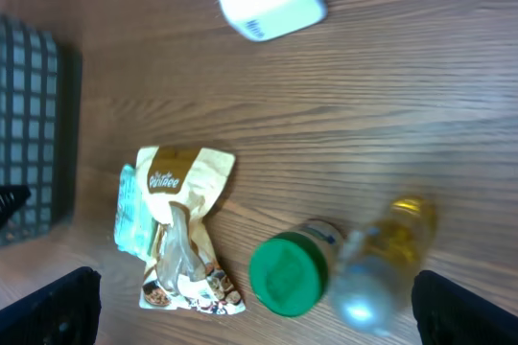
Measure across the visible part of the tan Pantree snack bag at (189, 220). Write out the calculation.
Real span ≈ 19.3 cm
Edges: (188, 150), (191, 308)
Apparent span = sqrt((191 - 188)^2 + (308 - 150)^2) = 158 px
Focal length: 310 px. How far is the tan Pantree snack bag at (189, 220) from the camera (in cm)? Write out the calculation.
Distance = focal length * real span / apparent span = 310 * 19.3 / 158 = 37.9 cm
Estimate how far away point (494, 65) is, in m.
0.241
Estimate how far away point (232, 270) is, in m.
0.386
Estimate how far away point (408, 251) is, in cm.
17.6
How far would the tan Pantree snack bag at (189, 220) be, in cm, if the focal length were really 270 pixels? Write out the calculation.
Distance = focal length * real span / apparent span = 270 * 19.3 / 158 = 33.0 cm
